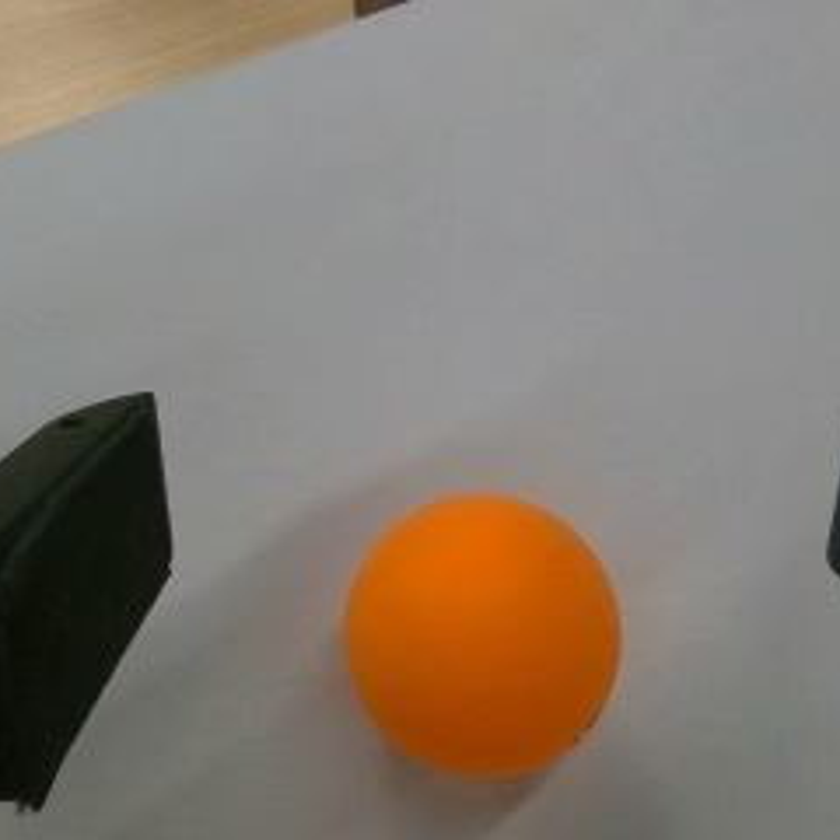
Could a parallel gripper set to 2 cm close around the orange ball? (yes/no)
No

From where this photo was taken, how far away is the orange ball? [cm]
About 9.9 cm

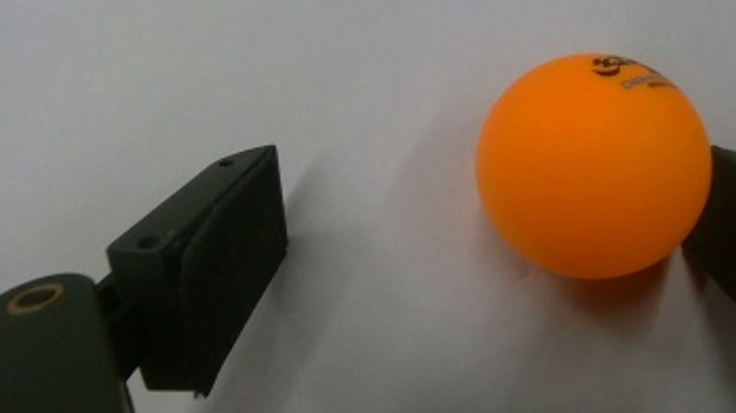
From where this photo was taken, how far away is the orange ball? [cm]
About 6.9 cm

